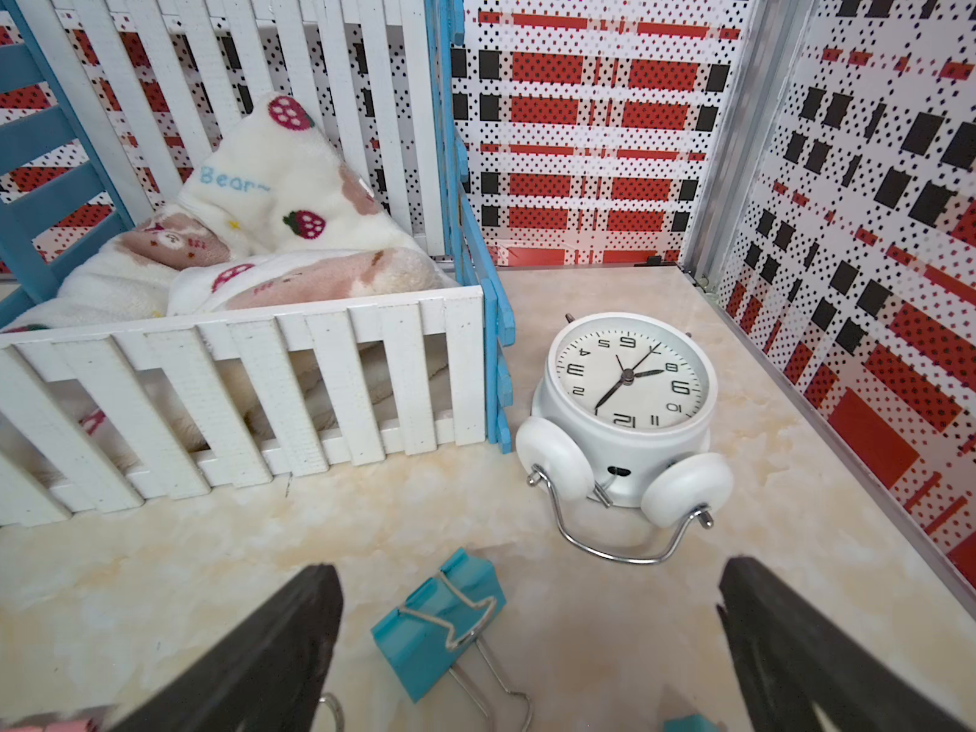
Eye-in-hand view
1. Gripper pointing at the teal binder clip at (446, 613) with under 30 millimetres of offset from its axis? (yes/no)
no
2. how far from the white alarm clock are the gripper tips right now
(Unit: mm)
128
3. How far does the hand have to reach forward to get level with the teal binder clip at (446, 613)? (Unit: mm)
46
